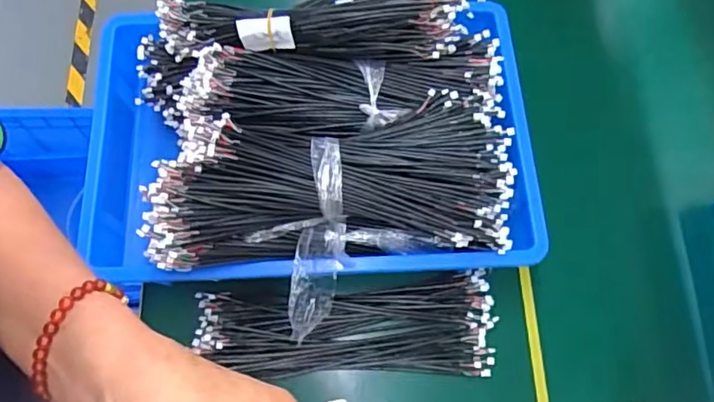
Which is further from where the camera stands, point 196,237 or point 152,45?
point 152,45

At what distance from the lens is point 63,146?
39.31 inches

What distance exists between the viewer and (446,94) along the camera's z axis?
1.764ft

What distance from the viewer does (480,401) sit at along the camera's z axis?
21.88 inches

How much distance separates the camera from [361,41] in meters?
0.56

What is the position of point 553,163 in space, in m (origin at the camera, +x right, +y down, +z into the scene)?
(0.262, -0.051, 0.770)

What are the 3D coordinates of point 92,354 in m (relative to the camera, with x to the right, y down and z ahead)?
(-0.107, 0.062, 0.226)

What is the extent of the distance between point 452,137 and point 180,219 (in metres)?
0.26

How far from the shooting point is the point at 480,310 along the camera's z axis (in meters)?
0.57

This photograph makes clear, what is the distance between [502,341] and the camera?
571 millimetres

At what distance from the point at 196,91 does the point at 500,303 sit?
14.52 inches

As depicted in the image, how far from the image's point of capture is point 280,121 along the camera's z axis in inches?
21.69

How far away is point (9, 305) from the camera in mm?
267

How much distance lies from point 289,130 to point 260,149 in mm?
40

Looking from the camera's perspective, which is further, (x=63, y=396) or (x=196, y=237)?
(x=196, y=237)

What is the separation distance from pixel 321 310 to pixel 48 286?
0.27 metres

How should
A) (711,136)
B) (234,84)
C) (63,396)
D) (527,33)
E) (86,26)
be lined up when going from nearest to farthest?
(63,396) → (234,84) → (711,136) → (527,33) → (86,26)

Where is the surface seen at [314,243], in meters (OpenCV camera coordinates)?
(-0.041, 0.039, 0.528)

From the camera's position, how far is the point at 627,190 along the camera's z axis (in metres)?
0.68

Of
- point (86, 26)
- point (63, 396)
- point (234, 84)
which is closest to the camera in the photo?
point (63, 396)

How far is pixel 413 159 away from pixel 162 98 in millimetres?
281

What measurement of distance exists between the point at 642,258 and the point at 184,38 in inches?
22.25
